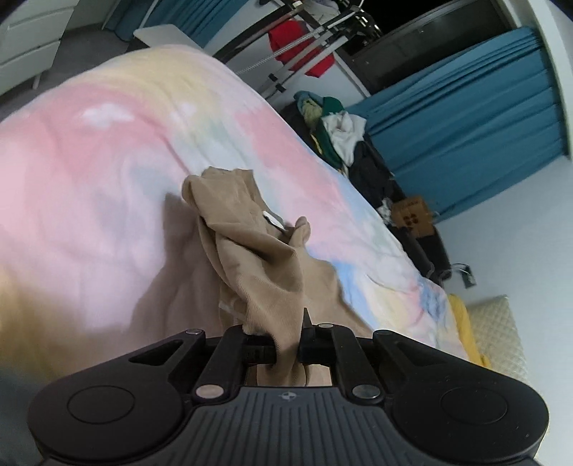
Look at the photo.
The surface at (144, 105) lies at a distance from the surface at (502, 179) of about 252 cm.
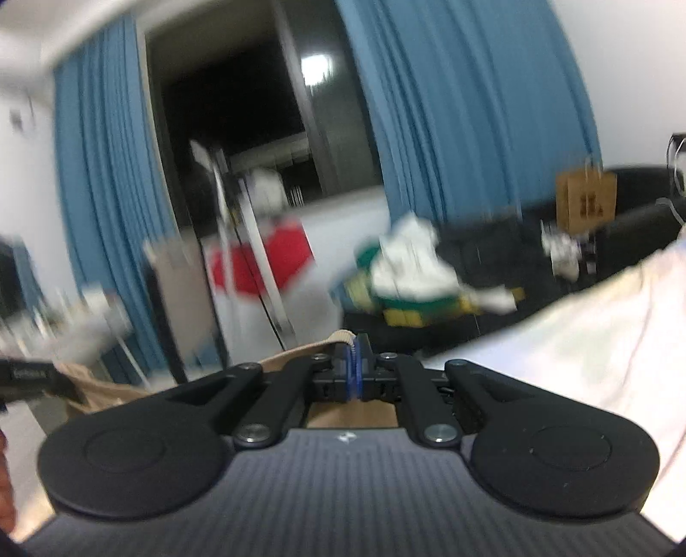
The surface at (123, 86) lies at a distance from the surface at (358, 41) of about 131 cm.
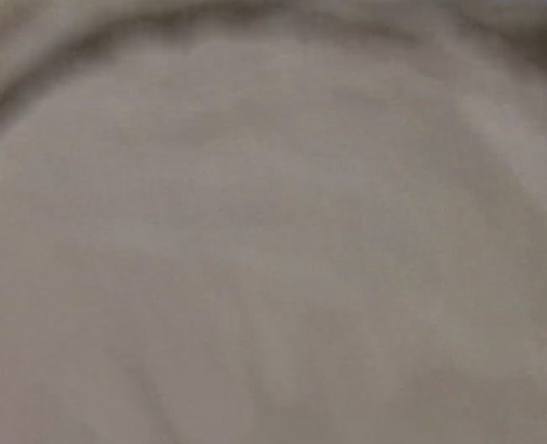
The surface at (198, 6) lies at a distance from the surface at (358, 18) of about 8 cm.
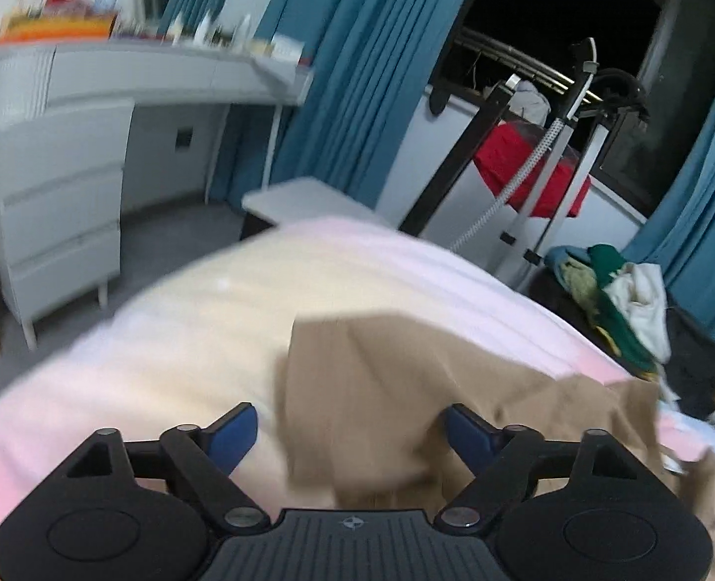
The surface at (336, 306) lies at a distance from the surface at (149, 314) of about 12 cm.
